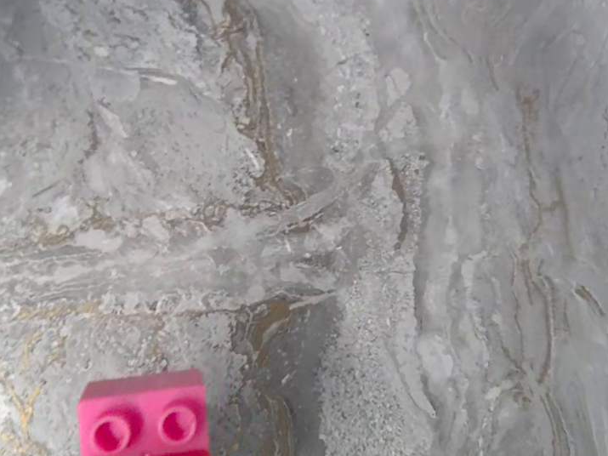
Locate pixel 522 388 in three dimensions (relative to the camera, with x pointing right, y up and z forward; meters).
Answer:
(0.113, -0.077, 0.286)

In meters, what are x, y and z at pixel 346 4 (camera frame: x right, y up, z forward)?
(0.020, 0.093, 0.261)

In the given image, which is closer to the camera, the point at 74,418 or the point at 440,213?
the point at 74,418

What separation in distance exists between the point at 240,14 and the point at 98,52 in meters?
0.060

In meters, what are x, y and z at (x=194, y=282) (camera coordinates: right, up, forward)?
(-0.046, -0.022, 0.244)

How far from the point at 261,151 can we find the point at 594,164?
0.586 ft

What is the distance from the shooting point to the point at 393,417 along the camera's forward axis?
0.877 feet

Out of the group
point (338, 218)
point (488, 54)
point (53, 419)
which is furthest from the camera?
point (488, 54)

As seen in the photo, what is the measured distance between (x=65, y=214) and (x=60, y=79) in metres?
0.049

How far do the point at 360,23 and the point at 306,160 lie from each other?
2.51 inches

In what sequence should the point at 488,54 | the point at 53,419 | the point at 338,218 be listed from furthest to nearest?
the point at 488,54, the point at 338,218, the point at 53,419

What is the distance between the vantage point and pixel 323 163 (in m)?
0.258

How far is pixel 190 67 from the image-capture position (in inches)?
9.59

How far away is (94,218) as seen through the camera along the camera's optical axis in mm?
234

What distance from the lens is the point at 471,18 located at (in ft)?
0.912

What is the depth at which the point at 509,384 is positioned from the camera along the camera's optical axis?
283mm

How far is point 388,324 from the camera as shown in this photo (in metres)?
0.267

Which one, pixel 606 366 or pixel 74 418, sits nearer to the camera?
pixel 74 418

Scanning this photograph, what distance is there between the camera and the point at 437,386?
0.273m

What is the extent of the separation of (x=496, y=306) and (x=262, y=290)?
0.391ft

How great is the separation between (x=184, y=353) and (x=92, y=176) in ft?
0.253

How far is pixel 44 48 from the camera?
0.752ft

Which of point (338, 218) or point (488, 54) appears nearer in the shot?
point (338, 218)
